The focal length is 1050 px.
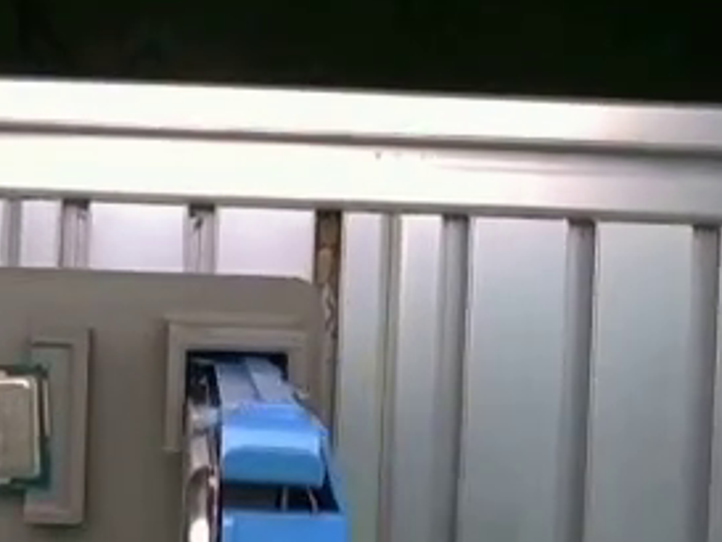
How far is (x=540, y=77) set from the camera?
121.9 centimetres

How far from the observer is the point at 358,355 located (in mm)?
336

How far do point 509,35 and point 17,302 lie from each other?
3.217 feet

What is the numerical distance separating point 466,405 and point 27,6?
94.1cm

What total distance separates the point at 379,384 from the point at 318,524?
0.166m

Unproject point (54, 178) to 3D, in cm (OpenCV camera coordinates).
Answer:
(-9.6, -2.9, 31.9)

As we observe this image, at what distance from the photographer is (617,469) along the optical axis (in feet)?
1.150

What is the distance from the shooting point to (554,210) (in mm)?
345

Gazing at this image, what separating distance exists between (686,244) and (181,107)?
0.166 meters

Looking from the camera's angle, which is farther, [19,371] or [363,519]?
[363,519]

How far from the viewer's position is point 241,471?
166 mm

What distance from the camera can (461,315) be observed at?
0.342 metres

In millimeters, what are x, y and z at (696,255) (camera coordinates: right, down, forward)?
(105, -5, 353)

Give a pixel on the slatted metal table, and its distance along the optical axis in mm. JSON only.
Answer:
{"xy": [659, 387], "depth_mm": 352}

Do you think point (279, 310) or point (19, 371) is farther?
point (279, 310)

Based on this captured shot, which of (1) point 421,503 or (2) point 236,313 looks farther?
(1) point 421,503

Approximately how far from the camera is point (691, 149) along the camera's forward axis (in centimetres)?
35.0

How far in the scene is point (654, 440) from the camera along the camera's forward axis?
0.352 metres
